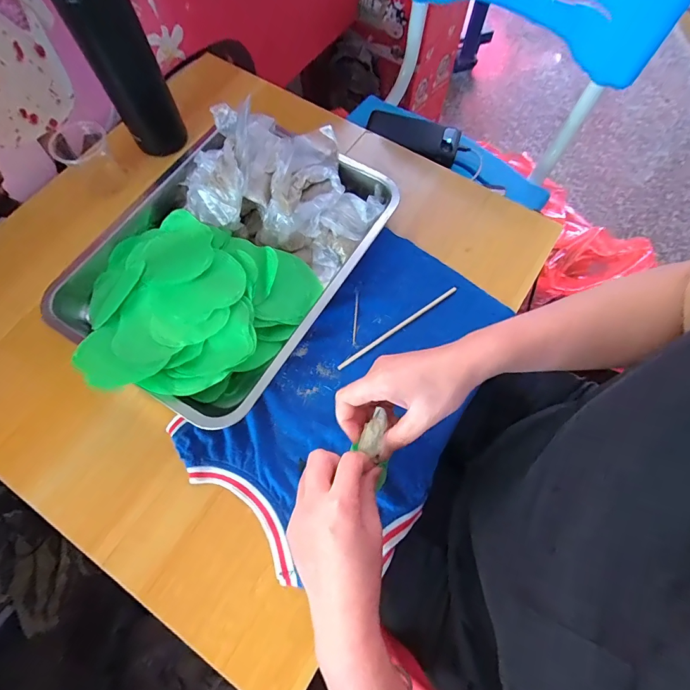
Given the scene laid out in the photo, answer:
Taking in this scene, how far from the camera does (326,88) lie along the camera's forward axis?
1235 millimetres

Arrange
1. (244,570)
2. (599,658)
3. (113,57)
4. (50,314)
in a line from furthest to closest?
(113,57) > (50,314) > (244,570) > (599,658)

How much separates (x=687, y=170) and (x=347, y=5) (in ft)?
5.583

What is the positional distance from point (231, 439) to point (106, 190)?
1.436 feet

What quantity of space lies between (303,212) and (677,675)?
0.452 meters

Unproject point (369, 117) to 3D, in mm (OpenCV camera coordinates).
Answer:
(44, -414, 692)

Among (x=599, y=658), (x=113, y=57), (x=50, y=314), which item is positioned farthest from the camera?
(x=113, y=57)

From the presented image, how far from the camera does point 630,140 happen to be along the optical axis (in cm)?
173.6

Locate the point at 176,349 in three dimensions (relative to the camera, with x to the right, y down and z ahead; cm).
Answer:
(-16.1, 0.4, 36.3)

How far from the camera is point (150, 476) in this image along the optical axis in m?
0.390

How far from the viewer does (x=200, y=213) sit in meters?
0.458

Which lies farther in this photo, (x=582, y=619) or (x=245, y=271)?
(x=245, y=271)

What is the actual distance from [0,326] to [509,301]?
2.466 feet

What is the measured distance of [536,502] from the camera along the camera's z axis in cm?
23.7

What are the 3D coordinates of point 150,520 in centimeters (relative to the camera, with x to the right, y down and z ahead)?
(-18.9, 17.0, 37.0)

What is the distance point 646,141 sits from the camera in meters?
1.766

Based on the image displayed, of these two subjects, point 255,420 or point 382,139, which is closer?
point 255,420

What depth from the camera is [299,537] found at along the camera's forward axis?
0.921ft

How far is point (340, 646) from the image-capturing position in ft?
0.830

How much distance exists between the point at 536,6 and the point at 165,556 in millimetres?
909

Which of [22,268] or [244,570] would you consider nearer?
[244,570]

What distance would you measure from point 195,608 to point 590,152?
1940 mm

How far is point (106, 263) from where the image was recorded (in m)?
0.463
